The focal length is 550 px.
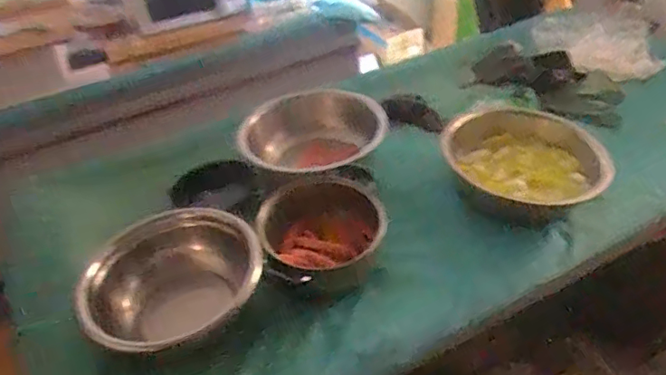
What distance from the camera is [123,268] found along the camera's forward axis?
40.99 inches

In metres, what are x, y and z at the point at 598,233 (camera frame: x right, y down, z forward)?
(0.529, 0.091, 1.087)

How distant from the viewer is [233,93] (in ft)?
7.42

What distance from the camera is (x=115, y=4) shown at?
7.588 feet

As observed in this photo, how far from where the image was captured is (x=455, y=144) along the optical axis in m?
1.24

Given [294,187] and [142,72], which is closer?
[294,187]

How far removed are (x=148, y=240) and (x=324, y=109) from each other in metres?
0.54

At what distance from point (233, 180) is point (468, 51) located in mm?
797

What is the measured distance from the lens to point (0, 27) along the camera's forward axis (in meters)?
1.97

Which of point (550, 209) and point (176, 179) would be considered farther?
point (176, 179)

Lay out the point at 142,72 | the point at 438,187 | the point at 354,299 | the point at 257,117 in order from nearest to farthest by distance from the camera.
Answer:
the point at 354,299 → the point at 438,187 → the point at 257,117 → the point at 142,72

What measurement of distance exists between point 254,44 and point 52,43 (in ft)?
2.37

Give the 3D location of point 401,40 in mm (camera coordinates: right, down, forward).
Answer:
(357, -769, 2853)

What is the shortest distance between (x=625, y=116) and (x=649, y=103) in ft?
0.28

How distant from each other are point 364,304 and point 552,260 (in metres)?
0.40

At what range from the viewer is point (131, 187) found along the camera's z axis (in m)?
1.40

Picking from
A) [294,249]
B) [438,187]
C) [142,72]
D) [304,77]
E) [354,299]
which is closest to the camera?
[354,299]

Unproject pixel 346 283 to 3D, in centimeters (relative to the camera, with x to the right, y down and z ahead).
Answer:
(2.3, 16.6, 94.8)

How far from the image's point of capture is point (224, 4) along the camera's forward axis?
221.2 centimetres

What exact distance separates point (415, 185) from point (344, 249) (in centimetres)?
23.0

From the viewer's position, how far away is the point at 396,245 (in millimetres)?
1071

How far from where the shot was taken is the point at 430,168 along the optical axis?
3.960 ft

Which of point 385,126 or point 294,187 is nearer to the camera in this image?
point 294,187
